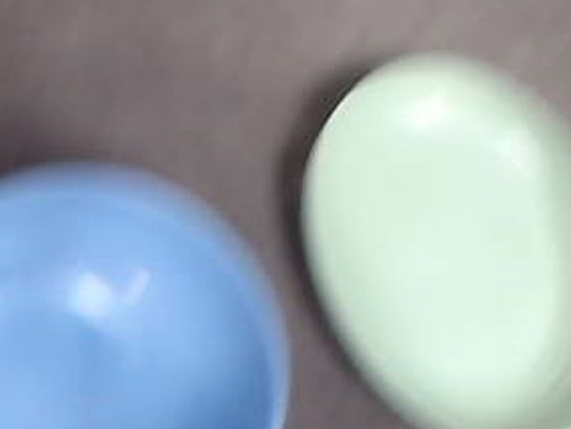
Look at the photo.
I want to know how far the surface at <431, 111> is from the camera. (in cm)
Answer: Depth: 48.3 centimetres.
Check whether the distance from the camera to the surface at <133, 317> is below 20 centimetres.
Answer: No
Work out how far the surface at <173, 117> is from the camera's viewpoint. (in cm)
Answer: Close to 41.8 centimetres.
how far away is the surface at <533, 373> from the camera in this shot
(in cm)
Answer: Depth: 46.0 centimetres.
